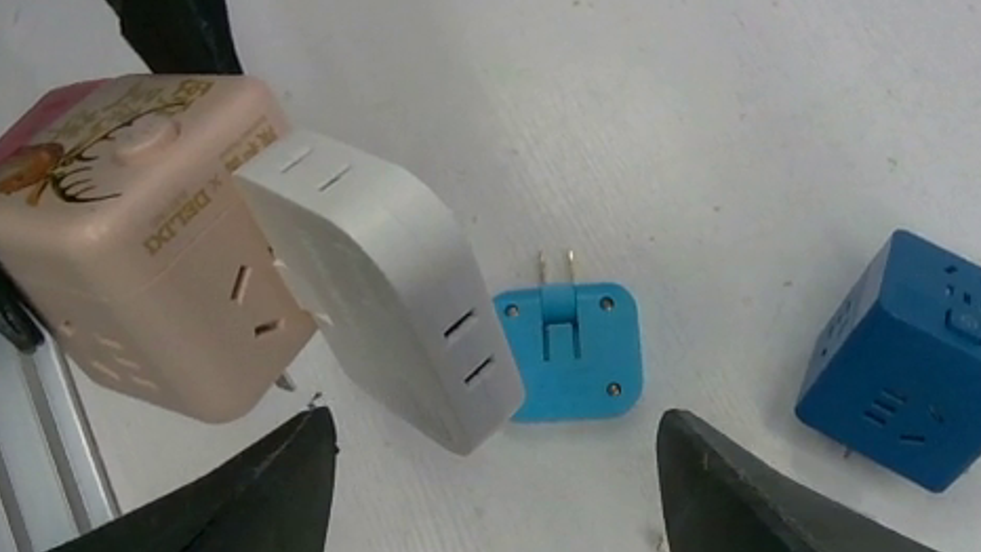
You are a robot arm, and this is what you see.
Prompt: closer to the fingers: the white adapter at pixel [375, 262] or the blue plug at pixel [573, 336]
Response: the white adapter

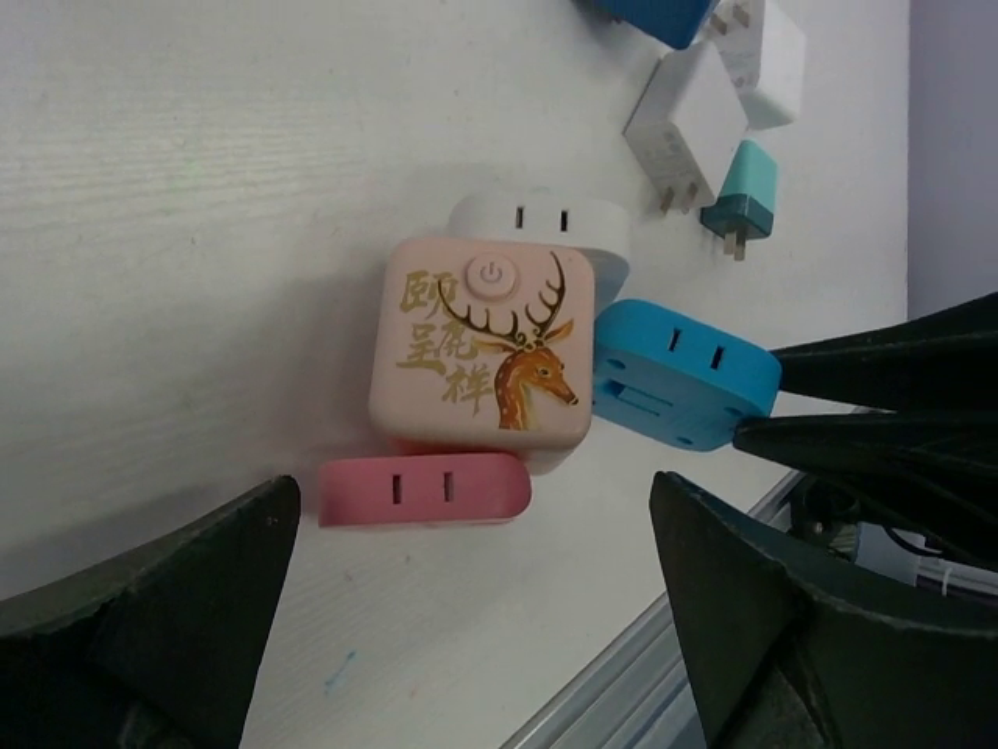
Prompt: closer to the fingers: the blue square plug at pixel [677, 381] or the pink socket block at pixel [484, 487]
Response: the pink socket block

